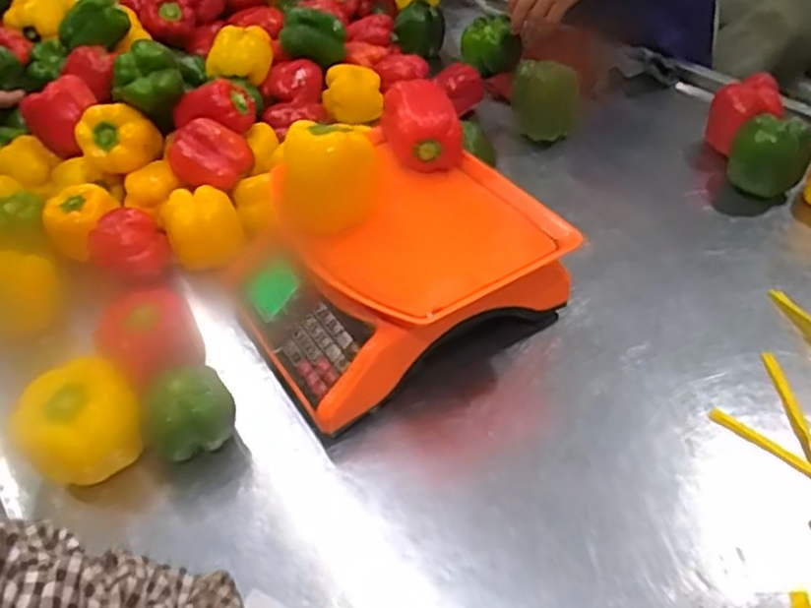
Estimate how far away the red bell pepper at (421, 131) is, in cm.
71.5
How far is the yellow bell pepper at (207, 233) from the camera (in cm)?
79.8
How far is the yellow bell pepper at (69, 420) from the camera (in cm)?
60.7
